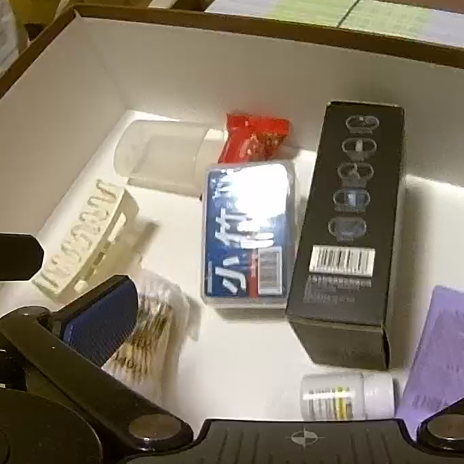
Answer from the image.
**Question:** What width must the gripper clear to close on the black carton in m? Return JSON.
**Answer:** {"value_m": 0.044}

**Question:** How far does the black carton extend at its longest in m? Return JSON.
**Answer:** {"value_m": 0.142}

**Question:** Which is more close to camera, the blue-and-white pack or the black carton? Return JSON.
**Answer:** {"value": "black carton"}

